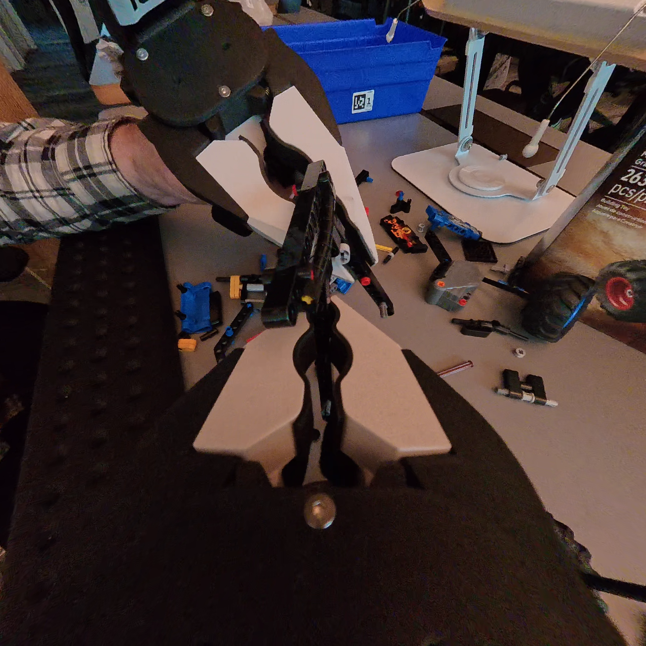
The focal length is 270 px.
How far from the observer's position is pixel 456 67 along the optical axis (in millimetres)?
2231

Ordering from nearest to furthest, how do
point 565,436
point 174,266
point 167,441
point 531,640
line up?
point 531,640 < point 167,441 < point 565,436 < point 174,266

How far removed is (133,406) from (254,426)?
16.2 centimetres

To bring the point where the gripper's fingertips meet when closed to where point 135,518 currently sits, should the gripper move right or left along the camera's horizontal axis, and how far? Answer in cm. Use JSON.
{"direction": "left", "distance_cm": 3.6}

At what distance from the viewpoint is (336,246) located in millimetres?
139

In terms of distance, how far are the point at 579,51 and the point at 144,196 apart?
383 mm

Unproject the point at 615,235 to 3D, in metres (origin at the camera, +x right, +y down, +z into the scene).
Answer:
(0.211, -0.063, 0.195)

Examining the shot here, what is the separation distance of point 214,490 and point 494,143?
606mm

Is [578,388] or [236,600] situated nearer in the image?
[236,600]

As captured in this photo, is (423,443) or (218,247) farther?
(218,247)

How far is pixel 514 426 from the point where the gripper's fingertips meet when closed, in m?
0.17

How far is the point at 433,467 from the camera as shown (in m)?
0.06

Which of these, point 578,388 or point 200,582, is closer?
point 200,582

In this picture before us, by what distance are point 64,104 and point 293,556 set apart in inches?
163.27

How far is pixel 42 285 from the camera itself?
2.396 ft

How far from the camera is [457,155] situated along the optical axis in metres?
0.41

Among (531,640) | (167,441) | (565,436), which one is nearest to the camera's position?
(531,640)

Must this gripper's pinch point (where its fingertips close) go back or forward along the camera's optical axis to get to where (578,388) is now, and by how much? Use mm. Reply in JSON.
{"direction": "forward", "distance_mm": 59}

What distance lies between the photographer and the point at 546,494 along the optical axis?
0.17 meters

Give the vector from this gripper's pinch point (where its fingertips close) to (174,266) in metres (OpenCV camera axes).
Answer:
(-0.160, -0.046, 0.138)

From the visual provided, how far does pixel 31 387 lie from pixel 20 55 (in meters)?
5.53

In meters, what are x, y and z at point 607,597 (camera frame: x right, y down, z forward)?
(0.152, 0.147, 0.145)

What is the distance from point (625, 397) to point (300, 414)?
275mm

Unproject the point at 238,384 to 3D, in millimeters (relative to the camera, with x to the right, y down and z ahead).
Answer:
(-25, 18, 80)

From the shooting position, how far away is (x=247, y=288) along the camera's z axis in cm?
26.4

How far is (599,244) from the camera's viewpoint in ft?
0.67

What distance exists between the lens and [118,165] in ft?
0.72
